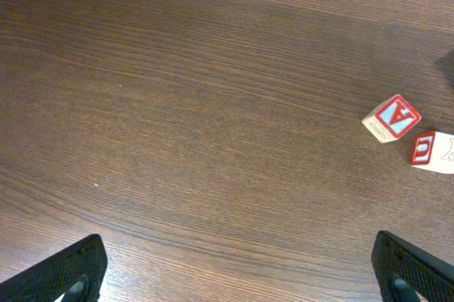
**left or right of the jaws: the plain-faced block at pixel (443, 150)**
Right.

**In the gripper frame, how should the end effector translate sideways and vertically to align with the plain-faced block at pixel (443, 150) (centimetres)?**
Right by 17.3 cm, then down by 2.8 cm.

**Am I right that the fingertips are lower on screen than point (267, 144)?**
Yes.

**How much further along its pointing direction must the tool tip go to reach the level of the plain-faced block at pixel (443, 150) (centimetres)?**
13.7 cm.

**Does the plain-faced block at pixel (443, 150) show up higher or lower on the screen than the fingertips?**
Higher.

